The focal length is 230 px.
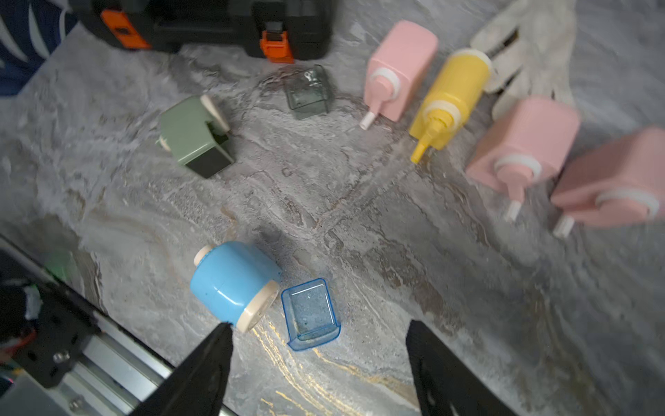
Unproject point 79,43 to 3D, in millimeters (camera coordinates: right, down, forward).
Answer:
(-425, -261, 407)

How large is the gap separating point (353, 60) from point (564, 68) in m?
0.281

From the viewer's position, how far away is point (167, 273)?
0.291 metres

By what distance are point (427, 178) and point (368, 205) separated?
0.268ft

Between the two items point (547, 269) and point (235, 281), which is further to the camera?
point (547, 269)

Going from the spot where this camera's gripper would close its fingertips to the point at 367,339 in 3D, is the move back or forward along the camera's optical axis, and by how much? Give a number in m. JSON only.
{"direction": "forward", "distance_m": 0.160}

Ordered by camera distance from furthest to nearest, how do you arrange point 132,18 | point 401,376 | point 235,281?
point 132,18, point 401,376, point 235,281

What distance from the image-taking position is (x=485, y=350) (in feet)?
0.799

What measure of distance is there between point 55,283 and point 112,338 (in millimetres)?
110

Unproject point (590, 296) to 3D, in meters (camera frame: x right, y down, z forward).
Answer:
(0.287, 0.093, 0.249)

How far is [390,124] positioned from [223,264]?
0.853 feet

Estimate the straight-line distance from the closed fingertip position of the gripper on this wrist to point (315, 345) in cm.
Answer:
18.8

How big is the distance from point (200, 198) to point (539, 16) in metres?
0.490

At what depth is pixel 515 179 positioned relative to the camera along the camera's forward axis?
0.229m

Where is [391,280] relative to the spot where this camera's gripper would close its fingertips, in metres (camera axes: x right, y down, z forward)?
(0.079, 0.032, 0.173)

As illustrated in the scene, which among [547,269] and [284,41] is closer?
[547,269]

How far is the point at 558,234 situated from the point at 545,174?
94 mm

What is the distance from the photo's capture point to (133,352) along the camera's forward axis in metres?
0.271

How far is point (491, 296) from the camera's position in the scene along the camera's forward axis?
25.6 centimetres

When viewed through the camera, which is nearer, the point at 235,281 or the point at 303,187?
the point at 235,281

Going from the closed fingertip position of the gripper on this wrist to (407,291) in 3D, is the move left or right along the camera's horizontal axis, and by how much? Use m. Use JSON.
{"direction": "right", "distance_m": 0.096}

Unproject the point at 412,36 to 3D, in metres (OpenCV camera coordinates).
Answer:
(0.099, -0.171, 0.255)

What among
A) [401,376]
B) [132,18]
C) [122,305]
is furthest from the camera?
[132,18]

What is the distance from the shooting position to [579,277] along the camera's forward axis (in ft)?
0.834

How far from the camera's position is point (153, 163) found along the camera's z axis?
33.3 cm

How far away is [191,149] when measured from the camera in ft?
0.877

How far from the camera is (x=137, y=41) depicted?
1.154 feet
